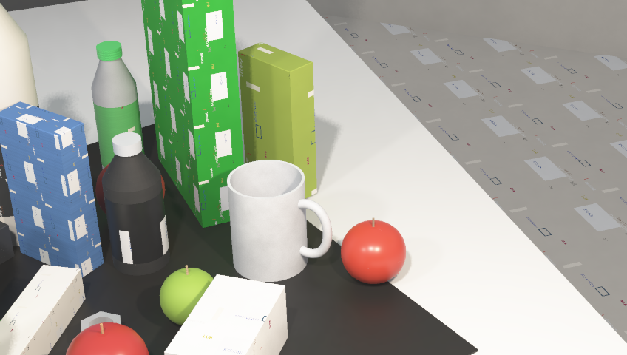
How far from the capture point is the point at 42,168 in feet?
3.90

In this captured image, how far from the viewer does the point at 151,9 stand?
4.329 ft

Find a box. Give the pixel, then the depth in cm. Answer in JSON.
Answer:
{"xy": [279, 109], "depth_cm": 131.2}

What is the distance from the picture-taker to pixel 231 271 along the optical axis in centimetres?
124.2

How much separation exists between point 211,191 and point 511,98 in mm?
2346

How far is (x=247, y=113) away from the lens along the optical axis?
1360mm

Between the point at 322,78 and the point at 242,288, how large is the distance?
2.054 ft

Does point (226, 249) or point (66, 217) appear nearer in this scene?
point (66, 217)

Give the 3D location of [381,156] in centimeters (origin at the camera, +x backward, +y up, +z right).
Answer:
(-146.1, 2.7, 8.8)

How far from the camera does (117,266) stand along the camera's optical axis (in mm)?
1247

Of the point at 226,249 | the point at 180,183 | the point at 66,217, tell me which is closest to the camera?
the point at 66,217

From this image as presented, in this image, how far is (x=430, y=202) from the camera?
53.56 inches

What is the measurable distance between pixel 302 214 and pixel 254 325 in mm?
191

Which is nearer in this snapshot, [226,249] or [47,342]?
[47,342]

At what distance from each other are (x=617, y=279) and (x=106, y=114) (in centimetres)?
164.9

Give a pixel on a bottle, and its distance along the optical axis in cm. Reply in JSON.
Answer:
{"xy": [114, 99], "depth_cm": 136.4}

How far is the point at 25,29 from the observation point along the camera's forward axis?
186.4 centimetres

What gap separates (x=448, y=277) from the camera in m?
1.23

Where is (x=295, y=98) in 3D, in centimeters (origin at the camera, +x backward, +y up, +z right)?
(-129.5, 9.0, -2.1)
